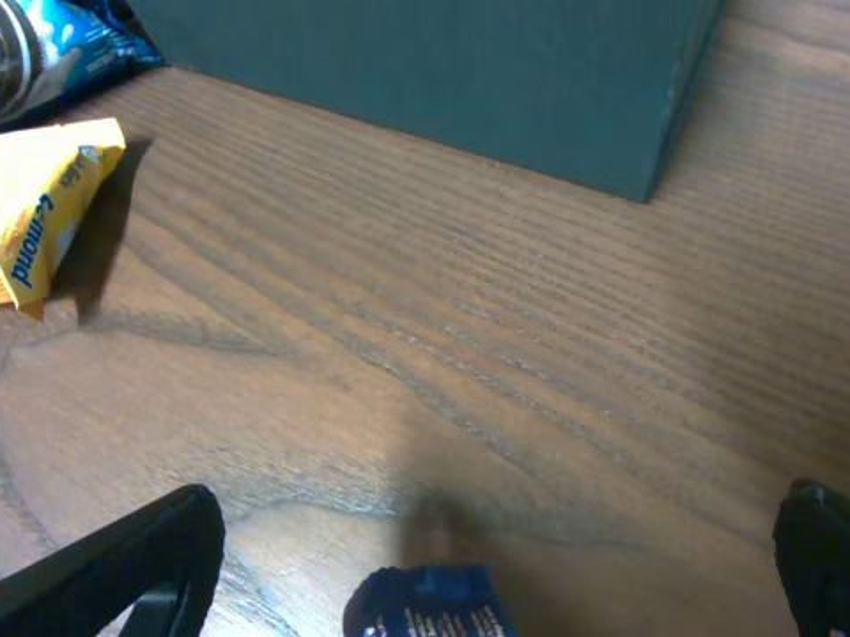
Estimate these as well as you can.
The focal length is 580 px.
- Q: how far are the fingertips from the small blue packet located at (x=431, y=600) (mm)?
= 36
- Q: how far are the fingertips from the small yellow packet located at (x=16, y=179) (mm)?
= 185
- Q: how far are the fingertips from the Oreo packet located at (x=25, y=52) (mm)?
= 235
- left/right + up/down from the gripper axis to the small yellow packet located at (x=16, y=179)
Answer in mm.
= 148 to the left; 37 up
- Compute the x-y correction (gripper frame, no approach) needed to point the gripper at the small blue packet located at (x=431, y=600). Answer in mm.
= 13 to the left; 32 down
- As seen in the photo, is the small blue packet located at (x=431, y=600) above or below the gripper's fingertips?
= below
